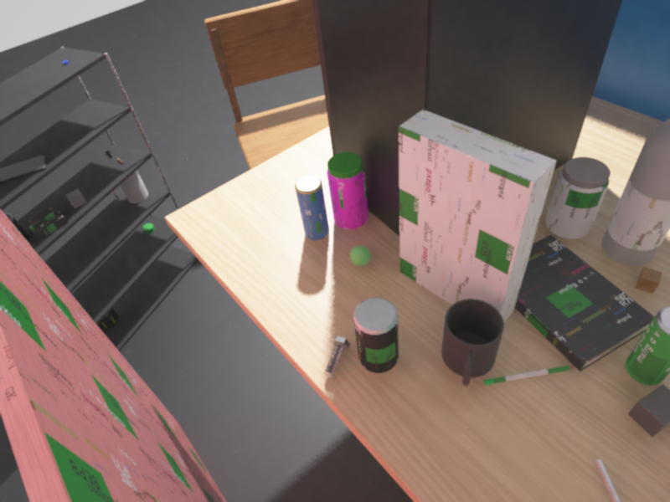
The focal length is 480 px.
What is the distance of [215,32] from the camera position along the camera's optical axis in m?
1.642

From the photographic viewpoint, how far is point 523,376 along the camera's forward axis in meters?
0.736

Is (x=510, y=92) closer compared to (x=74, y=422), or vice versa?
(x=74, y=422)

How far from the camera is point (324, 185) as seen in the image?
1111mm

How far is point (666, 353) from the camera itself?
64.7cm

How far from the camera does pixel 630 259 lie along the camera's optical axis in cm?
85.7

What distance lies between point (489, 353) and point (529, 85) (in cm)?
46.3

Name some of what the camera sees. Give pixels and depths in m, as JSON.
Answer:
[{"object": "block", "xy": [653, 411], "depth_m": 0.647}, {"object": "can", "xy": [312, 207], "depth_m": 0.921}, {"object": "pencil", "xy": [528, 375], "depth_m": 0.736}, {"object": "ball", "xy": [360, 255], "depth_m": 0.904}]

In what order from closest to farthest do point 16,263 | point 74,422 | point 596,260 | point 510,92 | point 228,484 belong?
1. point 74,422
2. point 16,263
3. point 510,92
4. point 596,260
5. point 228,484

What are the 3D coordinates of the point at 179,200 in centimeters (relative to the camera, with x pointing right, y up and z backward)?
(-75.9, 24.8, -233.9)

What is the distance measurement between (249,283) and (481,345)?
0.458m

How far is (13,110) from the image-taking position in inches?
48.14

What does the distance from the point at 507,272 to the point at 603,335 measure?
206 mm

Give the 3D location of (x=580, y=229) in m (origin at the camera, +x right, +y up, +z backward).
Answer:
(0.460, 0.040, -0.896)

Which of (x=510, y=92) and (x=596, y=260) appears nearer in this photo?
(x=510, y=92)

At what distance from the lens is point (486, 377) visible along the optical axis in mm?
749

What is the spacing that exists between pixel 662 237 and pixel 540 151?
0.278 meters

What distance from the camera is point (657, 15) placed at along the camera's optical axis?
1033mm
